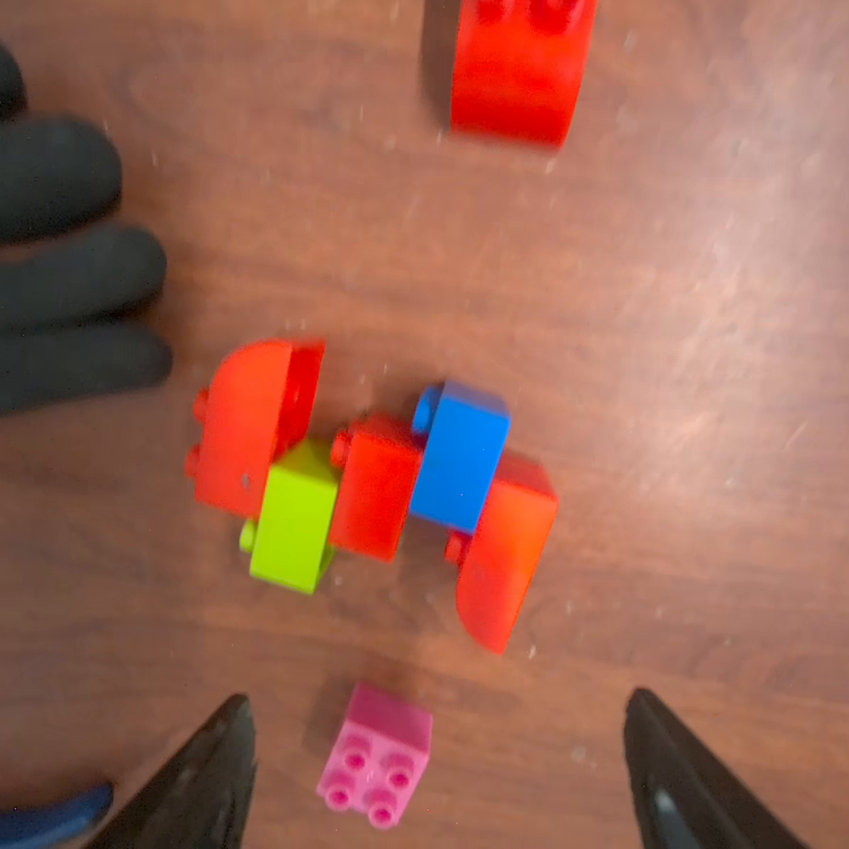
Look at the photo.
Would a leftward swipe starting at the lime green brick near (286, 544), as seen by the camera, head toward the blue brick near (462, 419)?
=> No
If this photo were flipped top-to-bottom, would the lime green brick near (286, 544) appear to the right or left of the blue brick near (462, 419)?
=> Left
